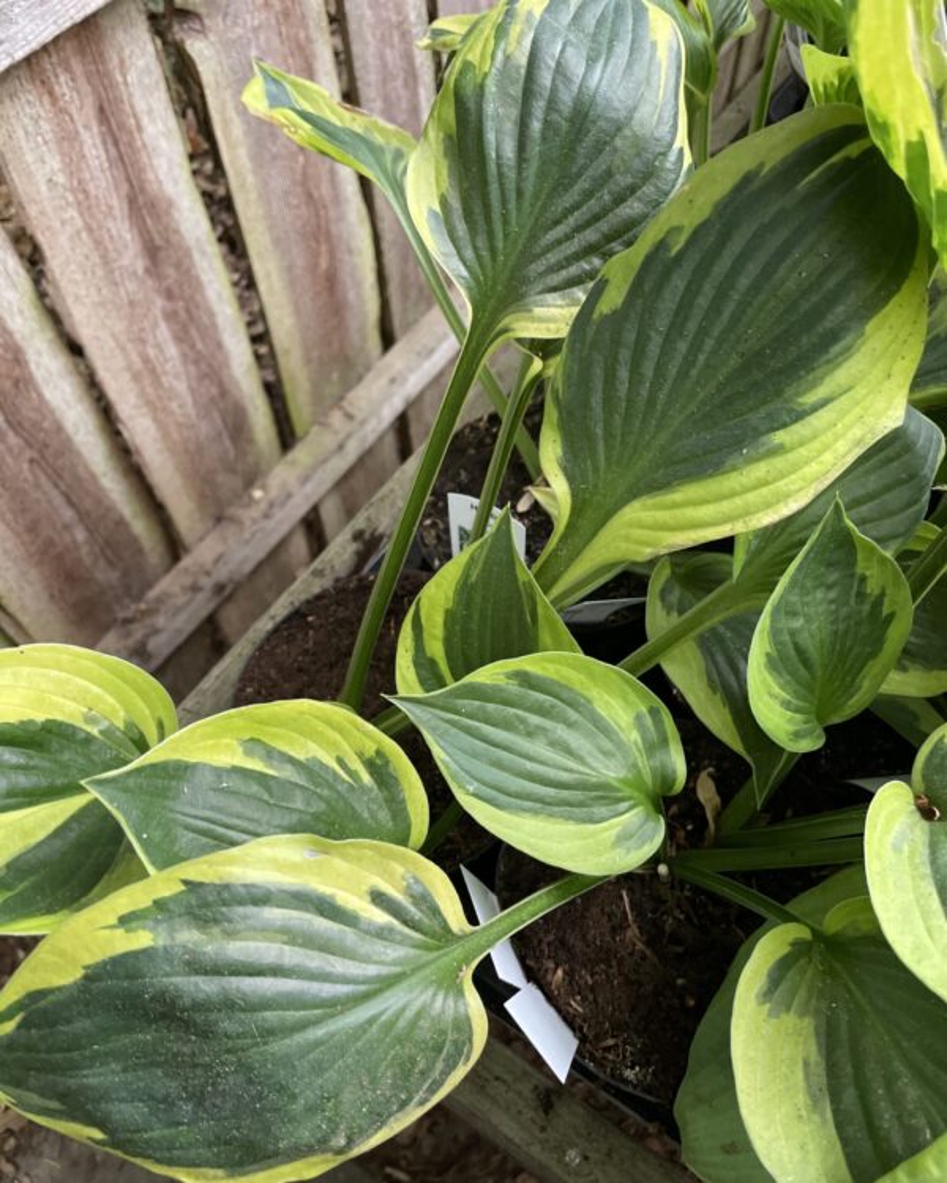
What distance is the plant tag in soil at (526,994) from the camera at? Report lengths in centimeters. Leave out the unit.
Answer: 79.1
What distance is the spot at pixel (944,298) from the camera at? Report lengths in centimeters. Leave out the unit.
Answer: 81.9
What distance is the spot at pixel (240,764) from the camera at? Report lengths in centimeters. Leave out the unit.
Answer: 70.5
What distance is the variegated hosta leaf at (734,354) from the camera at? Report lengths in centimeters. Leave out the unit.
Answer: 67.4
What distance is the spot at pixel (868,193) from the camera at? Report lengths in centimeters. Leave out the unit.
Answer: 62.7
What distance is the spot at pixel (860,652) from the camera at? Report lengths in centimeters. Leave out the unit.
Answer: 72.1
